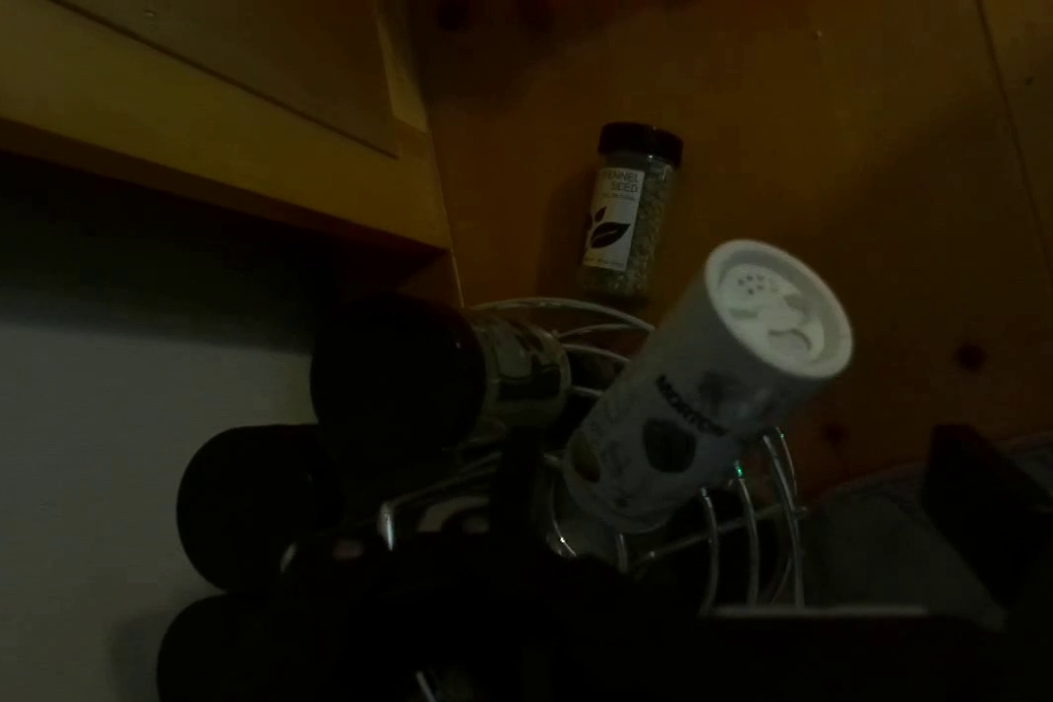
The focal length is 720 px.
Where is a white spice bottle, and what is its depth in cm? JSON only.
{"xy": [678, 414], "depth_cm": 17.9}
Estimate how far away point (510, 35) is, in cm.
43.1
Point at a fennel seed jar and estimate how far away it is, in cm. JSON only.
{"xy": [632, 211], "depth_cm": 36.6}
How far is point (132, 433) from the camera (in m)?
0.33
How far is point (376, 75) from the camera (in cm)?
39.6
